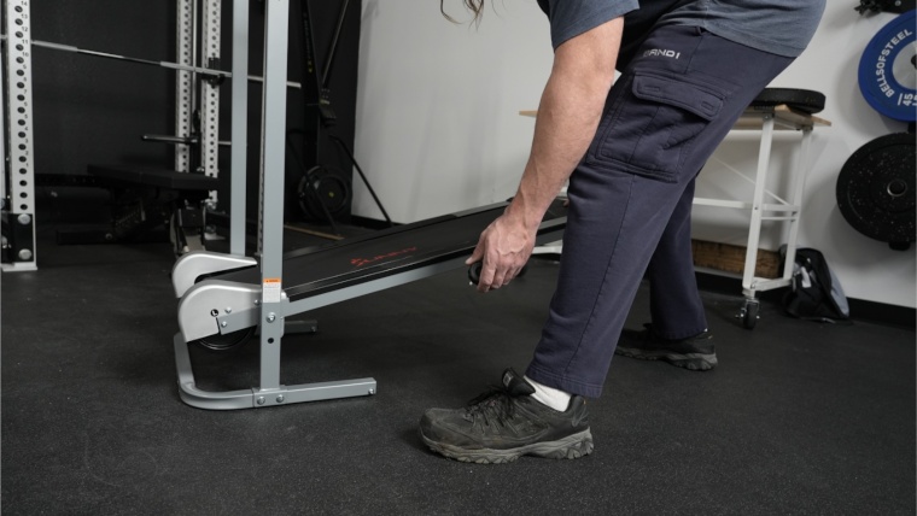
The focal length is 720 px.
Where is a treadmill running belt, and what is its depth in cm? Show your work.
Position in the image: (387, 252)
Edge pixels: (221, 279), (564, 209)
Span in pixels = sqrt((564 - 221)^2 + (279 - 209)^2) = 350 px
True span: about 73.0 cm
Depth = focal length * true span / span in pixels = 720 * 73.0 / 350 = 150.2 cm
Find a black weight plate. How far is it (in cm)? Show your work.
Position in the image: (790, 99)
Edge pixels: (755, 97), (823, 101)
Span in pixels = sqrt((823 - 755)^2 + (101 - 97)^2) = 68 px
True span: about 20.6 cm
Depth = focal length * true span / span in pixels = 720 * 20.6 / 68 = 218.1 cm
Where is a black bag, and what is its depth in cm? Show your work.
Position in the image: (815, 289)
Edge pixels: (798, 250), (828, 321)
Span in pixels = sqrt((828 - 798)^2 + (321 - 250)^2) = 77 px
True span: about 27.5 cm
Depth = focal length * true span / span in pixels = 720 * 27.5 / 77 = 257.1 cm
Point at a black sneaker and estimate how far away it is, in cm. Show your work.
Position in the image: (508, 427)
Edge pixels: (420, 428), (588, 424)
Span in pixels = sqrt((588 - 420)^2 + (428 - 424)^2) = 168 px
True span: about 28.1 cm
Depth = focal length * true span / span in pixels = 720 * 28.1 / 168 = 120.4 cm
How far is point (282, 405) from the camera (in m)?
1.35
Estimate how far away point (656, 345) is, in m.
1.81
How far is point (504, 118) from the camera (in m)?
3.66
